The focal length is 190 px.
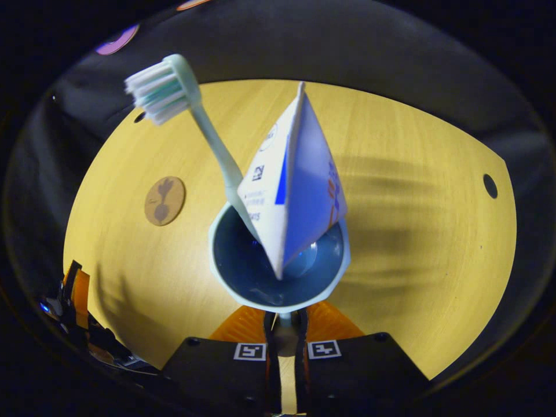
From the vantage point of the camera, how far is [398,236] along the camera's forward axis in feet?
0.58

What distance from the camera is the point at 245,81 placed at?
308mm

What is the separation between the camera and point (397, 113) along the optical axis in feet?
0.76

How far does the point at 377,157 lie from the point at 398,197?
0.07 meters

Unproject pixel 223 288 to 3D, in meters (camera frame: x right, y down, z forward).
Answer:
(-0.064, 0.104, 0.189)

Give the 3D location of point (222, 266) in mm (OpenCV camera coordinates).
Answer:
(-31, 36, 95)

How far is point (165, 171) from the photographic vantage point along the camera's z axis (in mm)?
253

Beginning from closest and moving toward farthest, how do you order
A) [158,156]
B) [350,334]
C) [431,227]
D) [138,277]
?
[350,334]
[431,227]
[138,277]
[158,156]

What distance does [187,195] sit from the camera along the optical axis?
0.23 m

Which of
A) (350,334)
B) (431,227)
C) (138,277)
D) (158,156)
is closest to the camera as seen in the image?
(350,334)

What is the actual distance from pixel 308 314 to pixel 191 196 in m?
0.21

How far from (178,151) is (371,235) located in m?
0.31

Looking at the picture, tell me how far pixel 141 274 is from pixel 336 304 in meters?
0.27

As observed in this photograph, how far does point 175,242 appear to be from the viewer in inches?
8.43

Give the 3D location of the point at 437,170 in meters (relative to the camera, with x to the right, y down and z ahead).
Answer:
(0.235, -0.067, 0.192)

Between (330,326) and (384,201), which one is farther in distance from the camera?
(384,201)

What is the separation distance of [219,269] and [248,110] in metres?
0.29

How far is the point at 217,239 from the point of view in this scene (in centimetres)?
9.7

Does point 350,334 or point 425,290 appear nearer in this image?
point 350,334

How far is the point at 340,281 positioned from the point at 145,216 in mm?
289

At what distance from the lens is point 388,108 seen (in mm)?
238

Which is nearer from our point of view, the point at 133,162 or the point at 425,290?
the point at 425,290

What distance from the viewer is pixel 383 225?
184mm
